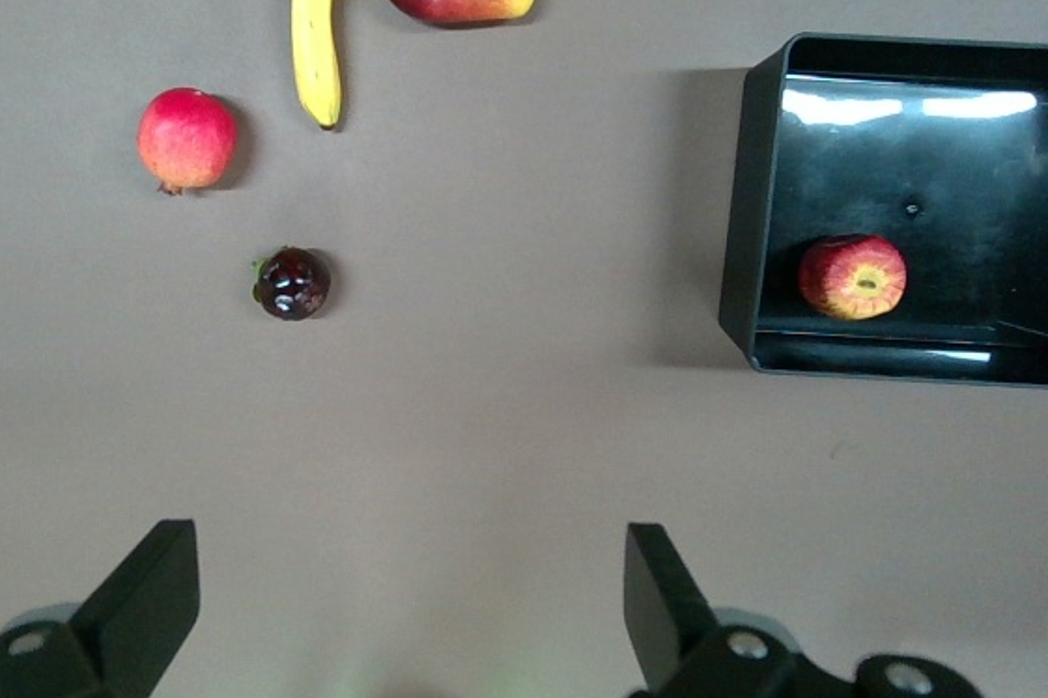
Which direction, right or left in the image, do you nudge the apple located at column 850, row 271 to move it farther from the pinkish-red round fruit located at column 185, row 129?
right
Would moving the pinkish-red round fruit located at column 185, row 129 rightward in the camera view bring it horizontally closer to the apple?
yes
